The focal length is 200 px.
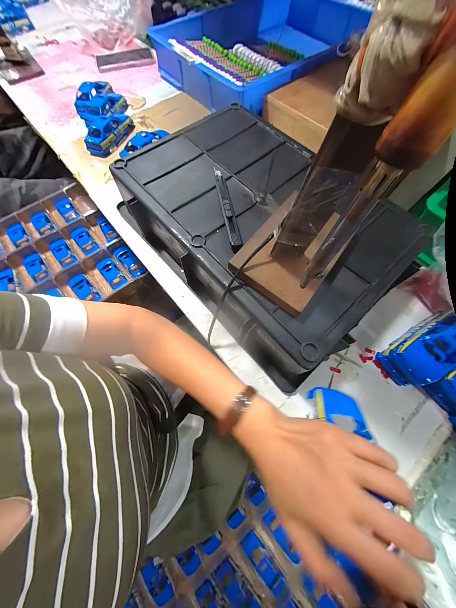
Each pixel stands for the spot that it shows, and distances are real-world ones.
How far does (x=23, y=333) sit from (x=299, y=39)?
118.9cm

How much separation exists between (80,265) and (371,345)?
0.723 m

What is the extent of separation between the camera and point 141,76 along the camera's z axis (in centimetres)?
59.7

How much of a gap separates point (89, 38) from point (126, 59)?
15.7cm

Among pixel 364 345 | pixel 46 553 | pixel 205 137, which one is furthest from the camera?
pixel 205 137

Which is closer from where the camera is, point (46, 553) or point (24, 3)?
point (46, 553)

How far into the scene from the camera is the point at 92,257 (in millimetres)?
606

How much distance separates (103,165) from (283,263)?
49.1 centimetres

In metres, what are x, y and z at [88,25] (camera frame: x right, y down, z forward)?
(-0.411, -0.818, 0.599)

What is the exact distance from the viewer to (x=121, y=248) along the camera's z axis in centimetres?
62.7

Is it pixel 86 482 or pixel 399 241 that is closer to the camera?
pixel 86 482

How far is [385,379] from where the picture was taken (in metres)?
0.294

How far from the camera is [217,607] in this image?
1.634 feet

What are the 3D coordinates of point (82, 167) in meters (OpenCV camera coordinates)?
(-0.325, -0.305, 0.456)

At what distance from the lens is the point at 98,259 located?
617 millimetres

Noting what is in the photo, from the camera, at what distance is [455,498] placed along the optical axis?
245 mm

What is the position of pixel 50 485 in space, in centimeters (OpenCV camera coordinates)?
(-12.6, 12.8, 14.4)

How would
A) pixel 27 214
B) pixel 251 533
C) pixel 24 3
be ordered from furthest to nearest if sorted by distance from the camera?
pixel 24 3
pixel 27 214
pixel 251 533

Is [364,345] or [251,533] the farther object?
[251,533]

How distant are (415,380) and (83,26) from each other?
3.923 feet

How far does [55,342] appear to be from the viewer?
20.5 centimetres

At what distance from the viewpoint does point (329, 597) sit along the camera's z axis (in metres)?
0.501

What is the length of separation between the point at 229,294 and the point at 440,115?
199 millimetres
